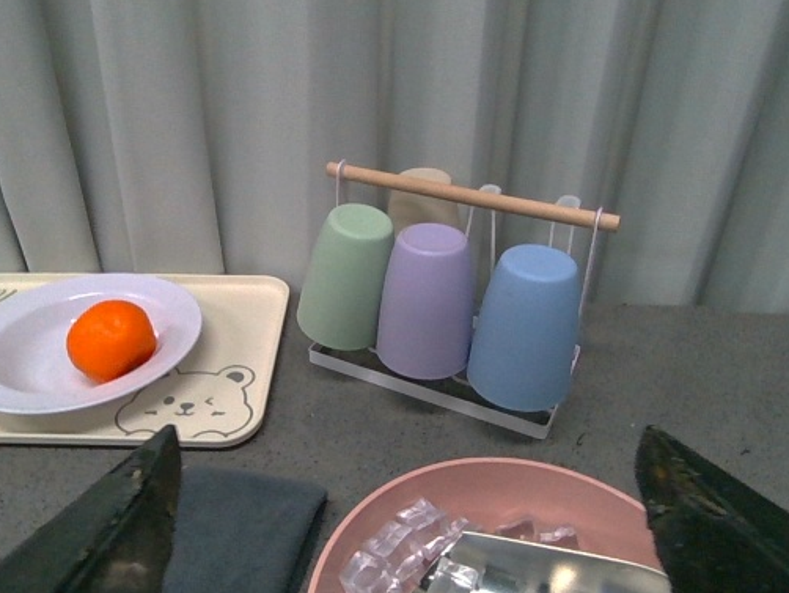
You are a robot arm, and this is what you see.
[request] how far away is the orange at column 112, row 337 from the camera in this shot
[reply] 0.547 m.
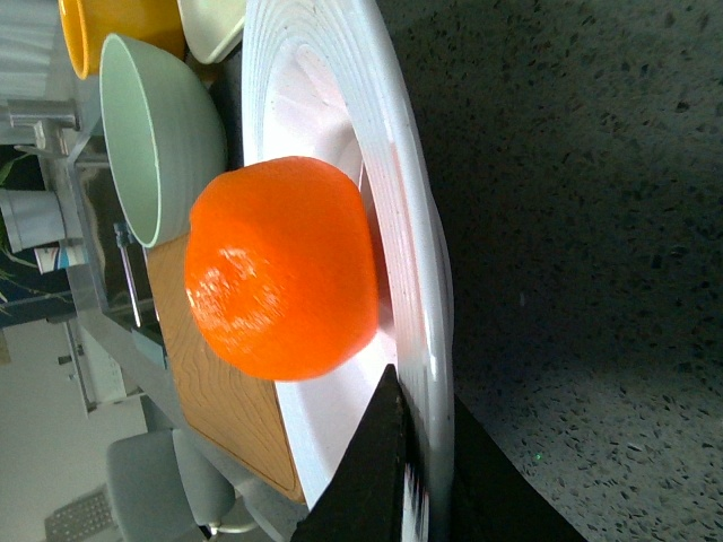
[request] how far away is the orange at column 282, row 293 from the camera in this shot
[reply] 0.116 m.
